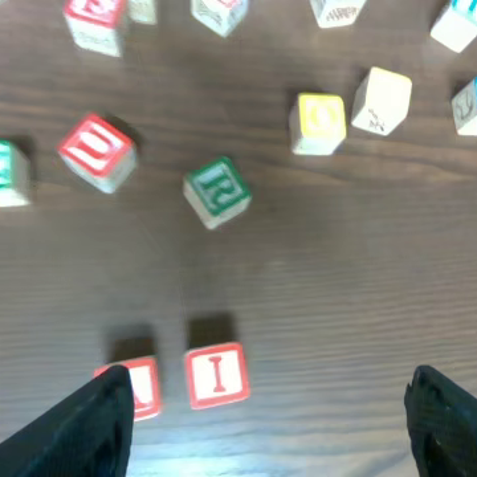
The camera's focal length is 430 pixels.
Check whether the end effector's approach axis comes within 20 millimeters of the yellow block located at (319, 122).

nope

remaining end effector advance to the yellow block located at (319, 122)? Use mm. No need to be exact.

about 212 millimeters

